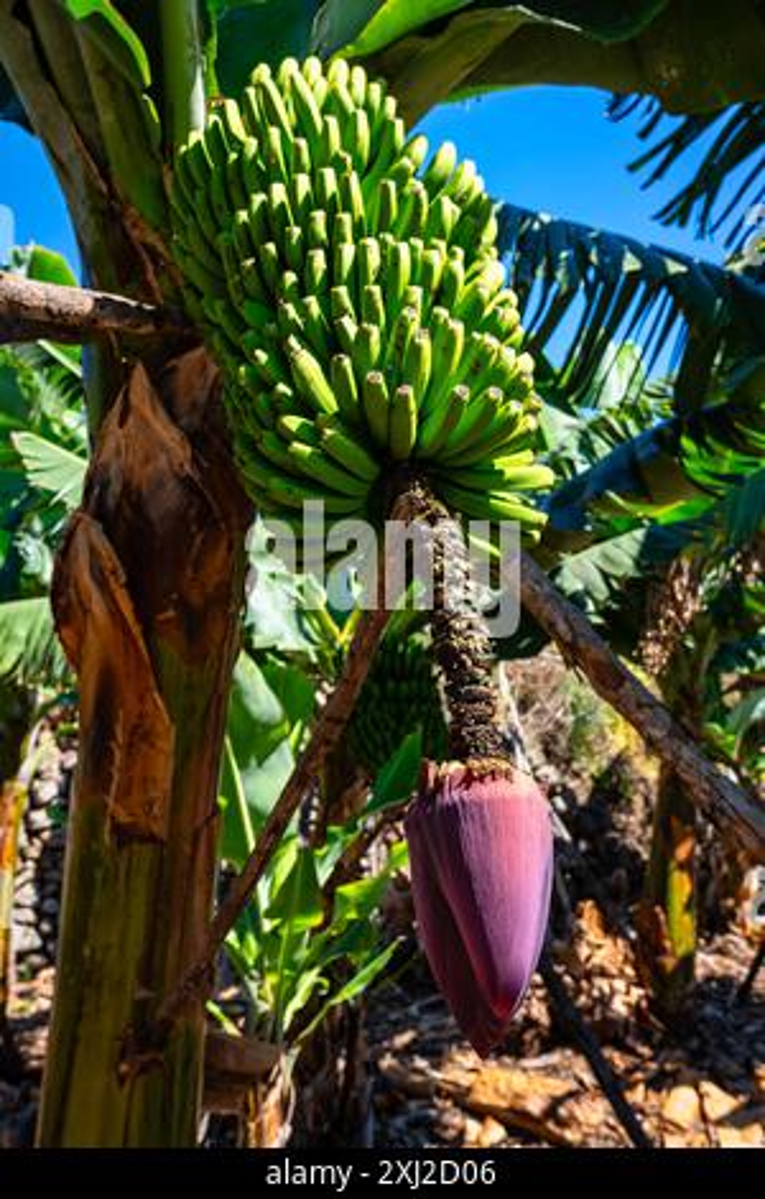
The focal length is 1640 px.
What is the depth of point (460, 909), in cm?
172.4
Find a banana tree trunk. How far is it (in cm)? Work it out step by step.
Position in the image: (146, 756)
Endpoints: (116, 1139), (177, 358)
Size in pixels = √((177 − 116)² + (1139 − 358)²) = 783 px
Actual size ≈ 120.8 cm
Depth = focal length × actual size / size in pixels = 1640 × 120.8 / 783 = 253.0 cm
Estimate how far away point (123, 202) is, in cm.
256.2
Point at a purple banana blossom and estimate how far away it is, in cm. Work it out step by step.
Position in the image: (480, 891)
Endpoints: (467, 766), (485, 1054)
Size in pixels = √((485 − 467)² + (1054 − 766)²) = 289 px
Actual size ≈ 30.5 cm
Depth = focal length × actual size / size in pixels = 1640 × 30.5 / 289 = 173.1 cm
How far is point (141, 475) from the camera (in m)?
2.56
